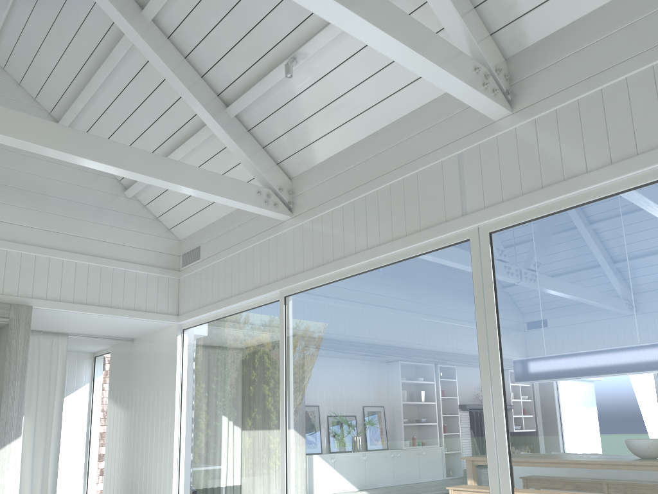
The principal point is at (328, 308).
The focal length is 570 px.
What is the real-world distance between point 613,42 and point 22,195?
5.58 metres

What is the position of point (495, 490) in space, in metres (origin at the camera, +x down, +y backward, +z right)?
(1.10, -3.44, 1.01)

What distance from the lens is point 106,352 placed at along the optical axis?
876 cm

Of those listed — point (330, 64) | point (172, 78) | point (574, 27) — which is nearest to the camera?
point (574, 27)

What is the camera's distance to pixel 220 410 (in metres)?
6.06

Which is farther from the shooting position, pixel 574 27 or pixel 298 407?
pixel 298 407

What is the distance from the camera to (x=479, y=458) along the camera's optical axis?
11.7ft

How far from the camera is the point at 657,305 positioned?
2899mm

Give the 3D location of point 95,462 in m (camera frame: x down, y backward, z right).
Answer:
(2.42, -8.94, -3.69)

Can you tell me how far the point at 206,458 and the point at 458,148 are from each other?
4167mm

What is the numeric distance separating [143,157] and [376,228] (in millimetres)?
1904

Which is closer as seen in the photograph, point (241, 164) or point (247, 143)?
point (247, 143)

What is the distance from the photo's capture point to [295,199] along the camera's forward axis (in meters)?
5.35

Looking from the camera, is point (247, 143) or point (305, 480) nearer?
point (305, 480)

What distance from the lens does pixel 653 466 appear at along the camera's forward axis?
2824 mm

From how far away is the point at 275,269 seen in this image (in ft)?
17.9

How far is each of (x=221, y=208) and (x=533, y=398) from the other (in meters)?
4.12

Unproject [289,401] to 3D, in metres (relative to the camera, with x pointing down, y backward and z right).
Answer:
(0.83, -5.11, -0.36)

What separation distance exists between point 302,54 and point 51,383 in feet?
17.0

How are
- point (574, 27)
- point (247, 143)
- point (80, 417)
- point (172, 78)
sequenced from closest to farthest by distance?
point (574, 27) → point (172, 78) → point (247, 143) → point (80, 417)

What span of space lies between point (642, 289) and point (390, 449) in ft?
6.63

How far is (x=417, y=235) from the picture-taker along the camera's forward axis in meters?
4.13

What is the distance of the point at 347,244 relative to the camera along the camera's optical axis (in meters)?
4.71
